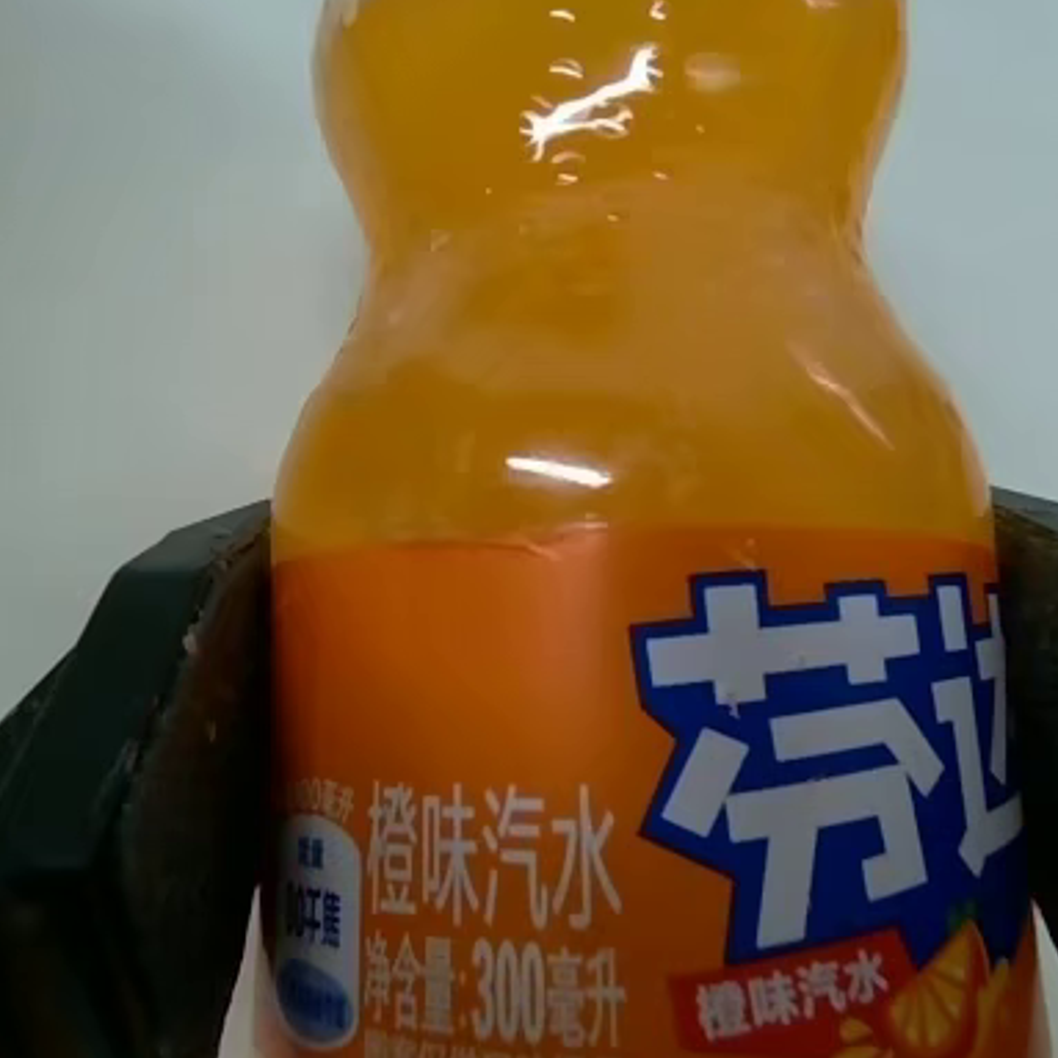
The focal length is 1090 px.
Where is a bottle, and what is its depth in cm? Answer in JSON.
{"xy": [614, 457], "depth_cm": 7.0}
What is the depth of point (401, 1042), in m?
0.07
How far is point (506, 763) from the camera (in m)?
0.07
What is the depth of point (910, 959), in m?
0.07
